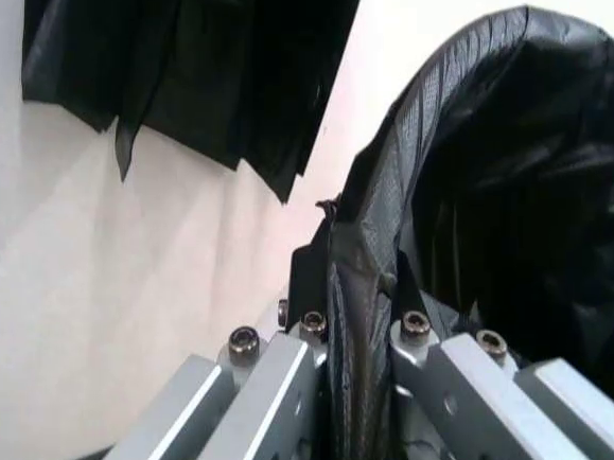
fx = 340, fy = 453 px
Work out which of the spot at (337, 143) and the spot at (242, 173) is closer to the camera.
A) the spot at (337, 143) B) the spot at (242, 173)
Answer:
B
Work out which of the spot at (139, 232) and the spot at (382, 43) is closer to the camera.
A) the spot at (139, 232) B) the spot at (382, 43)
Answer:
A
Work out which of the spot at (80, 357) and the spot at (186, 62) is closer to the camera.
A) the spot at (186, 62) B) the spot at (80, 357)
Answer:
A
what depth is the spot at (239, 81) at
A) 37.3 inches B) 14.4 inches C) 23.2 inches D) 60.0 inches
Answer:
B
What's the as-the-crow-flies distance from the spot at (186, 62) to the spot at (337, 143)?
A) 10.4 inches B) 7.0 inches
Answer:
A
Could you tell me how far apart the spot at (139, 232) and the spot at (242, 173) really are?
A) 5.3 inches B) 9.6 inches
Answer:
A
